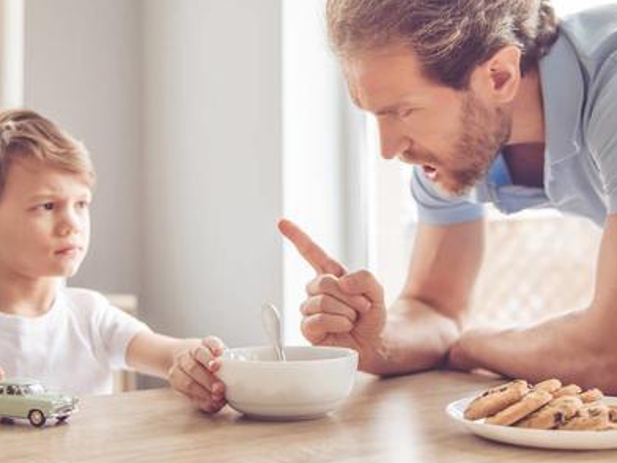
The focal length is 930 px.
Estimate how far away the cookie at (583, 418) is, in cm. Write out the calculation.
Edges: (560, 426), (612, 425)
Actual size ≈ 4.3 cm
Size in the image = sqrt((612 - 560)^2 + (426 - 425)^2) = 52 px
Depth = focal length * actual size / size in the image = 930 * 4.3 / 52 = 76.9 cm
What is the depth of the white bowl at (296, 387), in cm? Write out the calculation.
Edges: (217, 373), (357, 370)
Actual size ≈ 13.4 cm
Size in the image = sqrt((357 - 217)^2 + (373 - 370)^2) = 140 px
Depth = focal length * actual size / size in the image = 930 * 13.4 / 140 = 89.0 cm
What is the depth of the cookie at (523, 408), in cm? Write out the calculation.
Edges: (495, 425), (549, 392)
Actual size ≈ 5.3 cm
Size in the image = sqrt((549 - 495)^2 + (425 - 392)^2) = 63 px
Depth = focal length * actual size / size in the image = 930 * 5.3 / 63 = 78.2 cm
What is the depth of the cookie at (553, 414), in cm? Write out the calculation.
Edges: (514, 425), (584, 404)
Actual size ≈ 6.1 cm
Size in the image = sqrt((584 - 514)^2 + (425 - 404)^2) = 73 px
Depth = focal length * actual size / size in the image = 930 * 6.1 / 73 = 77.7 cm
